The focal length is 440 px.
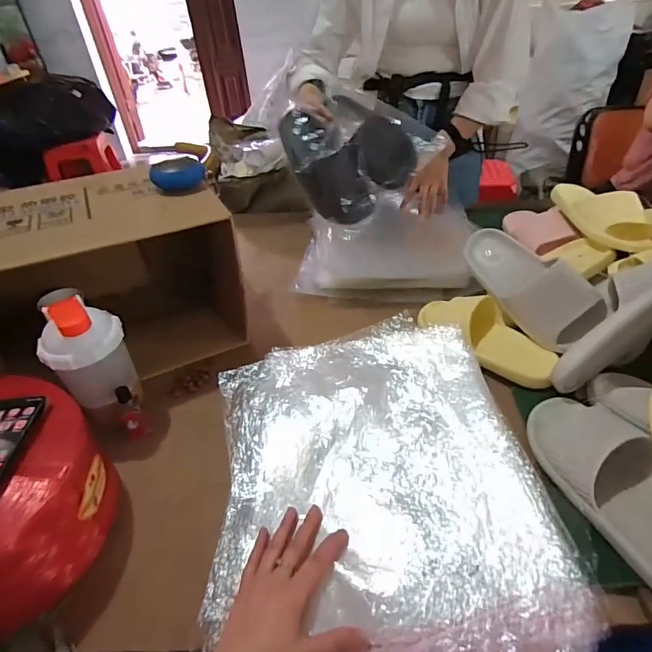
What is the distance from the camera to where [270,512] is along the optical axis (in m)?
0.528

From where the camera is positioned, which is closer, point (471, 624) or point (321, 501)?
point (471, 624)

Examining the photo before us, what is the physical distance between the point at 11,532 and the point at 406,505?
0.385m

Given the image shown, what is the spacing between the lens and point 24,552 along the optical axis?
0.434 meters

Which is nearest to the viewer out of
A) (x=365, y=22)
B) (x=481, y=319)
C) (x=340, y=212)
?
(x=481, y=319)

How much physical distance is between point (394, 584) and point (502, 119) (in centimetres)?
97.5

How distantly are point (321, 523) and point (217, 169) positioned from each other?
121.0cm

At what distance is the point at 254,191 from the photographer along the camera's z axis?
1258 mm

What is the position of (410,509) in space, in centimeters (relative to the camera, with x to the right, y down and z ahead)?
(9.5, 20.0, 49.3)

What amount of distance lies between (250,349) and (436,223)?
60.2cm

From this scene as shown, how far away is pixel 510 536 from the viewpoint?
450mm

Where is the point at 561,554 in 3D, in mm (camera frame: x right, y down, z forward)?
(231, 221, 432)

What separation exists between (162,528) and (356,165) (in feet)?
2.232

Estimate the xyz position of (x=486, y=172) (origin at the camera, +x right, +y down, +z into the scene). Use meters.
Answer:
(0.771, -0.742, 2.041)

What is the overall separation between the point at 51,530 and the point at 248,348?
1.285 feet

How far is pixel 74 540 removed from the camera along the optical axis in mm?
491

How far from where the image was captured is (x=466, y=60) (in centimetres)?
98.9

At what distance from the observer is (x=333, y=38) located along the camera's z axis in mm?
1029

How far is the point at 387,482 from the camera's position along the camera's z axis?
0.518m

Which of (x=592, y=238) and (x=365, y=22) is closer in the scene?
(x=592, y=238)

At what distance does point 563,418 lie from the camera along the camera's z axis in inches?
22.38

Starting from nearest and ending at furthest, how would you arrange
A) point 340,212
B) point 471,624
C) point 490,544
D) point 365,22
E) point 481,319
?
point 471,624, point 490,544, point 481,319, point 340,212, point 365,22

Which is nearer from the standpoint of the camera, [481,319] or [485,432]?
[485,432]
